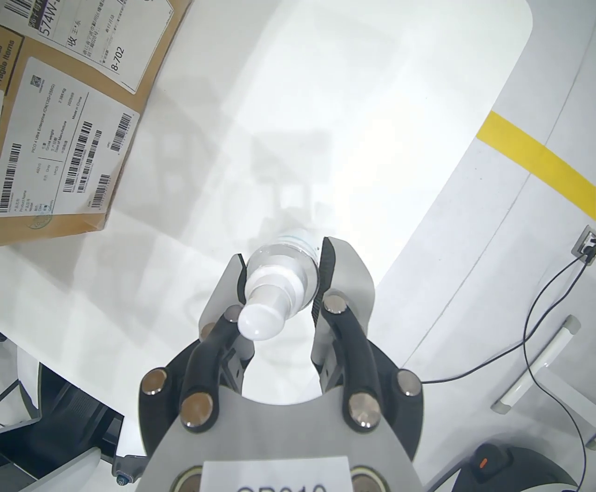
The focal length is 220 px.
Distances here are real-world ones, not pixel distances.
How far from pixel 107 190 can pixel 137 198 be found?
0.03 m

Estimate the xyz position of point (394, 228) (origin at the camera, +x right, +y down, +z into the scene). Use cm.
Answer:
(9.2, -1.4, 20.3)

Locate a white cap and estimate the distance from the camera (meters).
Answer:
[272,297], 0.079 meters

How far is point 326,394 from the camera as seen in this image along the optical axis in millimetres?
63

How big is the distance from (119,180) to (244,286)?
19.9 centimetres

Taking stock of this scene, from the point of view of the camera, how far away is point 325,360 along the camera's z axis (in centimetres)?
8.6

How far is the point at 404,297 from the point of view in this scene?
2.696 feet

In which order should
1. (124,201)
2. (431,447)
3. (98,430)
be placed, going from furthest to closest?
(431,447) → (98,430) → (124,201)

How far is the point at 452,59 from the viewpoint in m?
0.17

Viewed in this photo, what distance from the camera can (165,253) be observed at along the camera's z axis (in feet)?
0.74

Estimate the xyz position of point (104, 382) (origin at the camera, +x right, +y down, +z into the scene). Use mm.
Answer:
(-237, 171, 269)

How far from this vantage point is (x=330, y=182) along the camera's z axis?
199 mm

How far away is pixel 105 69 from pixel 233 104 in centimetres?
9.2

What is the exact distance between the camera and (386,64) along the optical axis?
0.18m

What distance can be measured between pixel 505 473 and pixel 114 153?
157.6 cm

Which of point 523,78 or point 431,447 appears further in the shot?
point 431,447

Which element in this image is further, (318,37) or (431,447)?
(431,447)

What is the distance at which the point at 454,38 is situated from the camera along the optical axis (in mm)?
168
